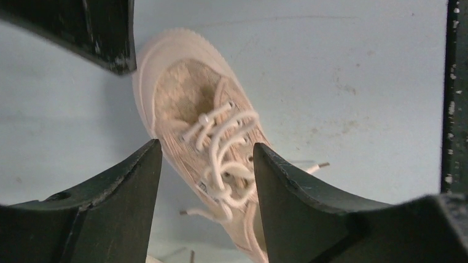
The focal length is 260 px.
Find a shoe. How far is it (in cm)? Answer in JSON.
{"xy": [197, 112], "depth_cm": 23.8}
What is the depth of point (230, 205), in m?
0.211
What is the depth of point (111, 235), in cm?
7.6
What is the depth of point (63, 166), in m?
0.274
